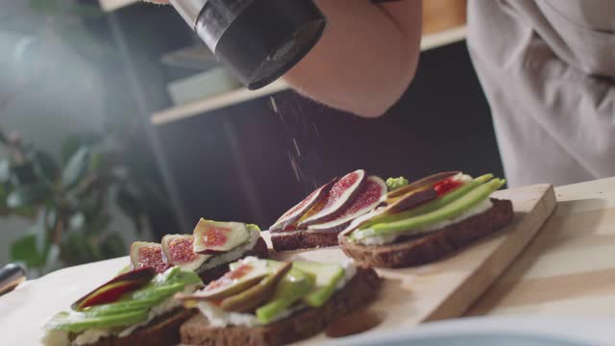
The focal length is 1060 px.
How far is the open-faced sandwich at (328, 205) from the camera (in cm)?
71.6
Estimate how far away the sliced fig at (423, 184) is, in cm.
61.9
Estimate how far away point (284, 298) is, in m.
0.55
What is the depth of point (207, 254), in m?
0.71
